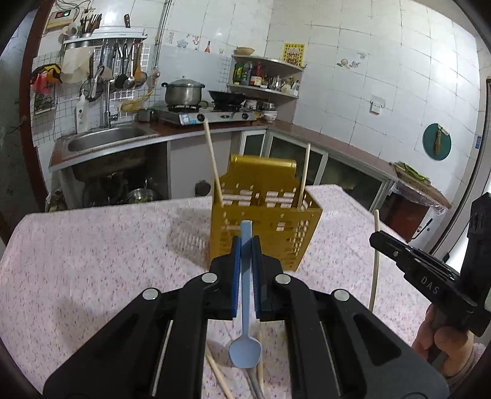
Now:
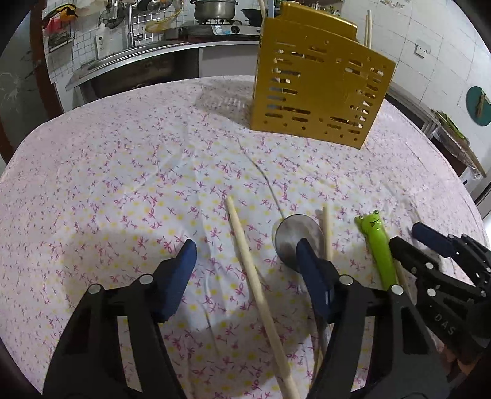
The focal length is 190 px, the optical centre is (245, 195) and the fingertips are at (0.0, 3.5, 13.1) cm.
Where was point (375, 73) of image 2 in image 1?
[303, 224]
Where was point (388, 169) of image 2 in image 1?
[319, 283]
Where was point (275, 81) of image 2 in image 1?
[224, 235]
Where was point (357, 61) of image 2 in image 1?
[287, 221]
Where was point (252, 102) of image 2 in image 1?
[209, 244]
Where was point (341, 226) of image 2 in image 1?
[270, 339]
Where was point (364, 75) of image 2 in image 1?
[293, 229]
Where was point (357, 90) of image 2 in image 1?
[289, 238]
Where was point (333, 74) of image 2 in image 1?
[268, 233]
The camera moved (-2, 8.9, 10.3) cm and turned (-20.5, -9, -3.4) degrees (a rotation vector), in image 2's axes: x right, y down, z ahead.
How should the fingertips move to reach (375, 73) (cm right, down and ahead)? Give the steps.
Match in image 1: (303, 224)
Lens distortion: too large to triangulate
Depth by eye ≈ 13.6 cm
Right of the camera ≈ 14.0 cm
Down from the camera ≈ -13.2 cm
Offset = (right, down, depth) − fingertips = (14.0, -13.2, 13.6) − (0.0, 3.5, 13.1) = (14.0, -16.7, 0.5) cm
Would closing now pinch that exact spot? no
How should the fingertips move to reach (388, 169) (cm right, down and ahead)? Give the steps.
Match in image 1: (319, 283)
Lens distortion: too large to triangulate
Depth by eye ≈ 19.6 cm
Right of the camera ≈ 18.9 cm
Down from the camera ≈ -3.5 cm
Offset = (right, down, depth) − fingertips = (18.9, -3.5, 19.6) − (0.0, 3.5, 13.1) = (18.9, -7.0, 6.5) cm
Would closing now pinch that exact spot? no
